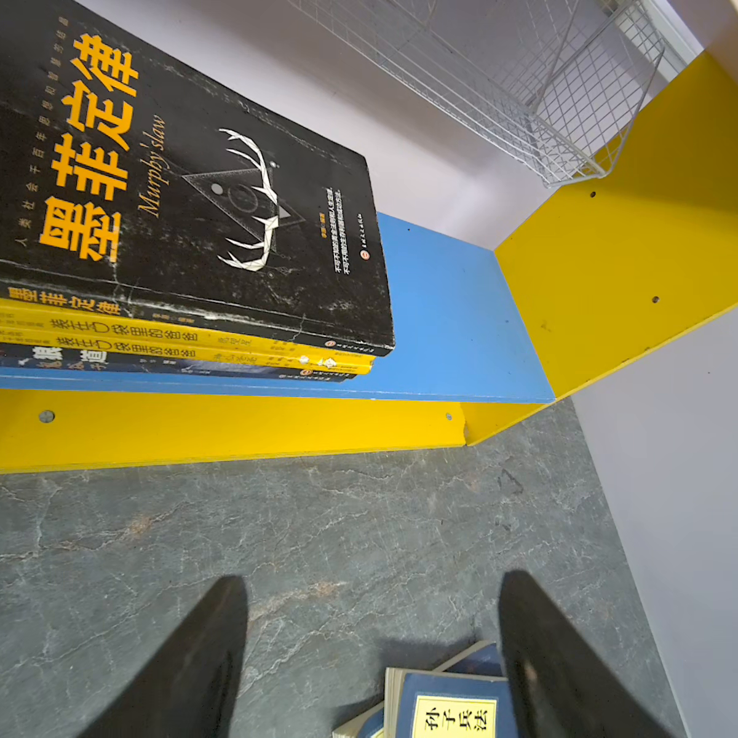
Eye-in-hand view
**Cutting the print down the middle and keeping only the right piece, would you still have most of the black book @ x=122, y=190?**
no

**Which side edge of the image, right or left, would the black book reach if pushed sideways along the longest route out?**
right

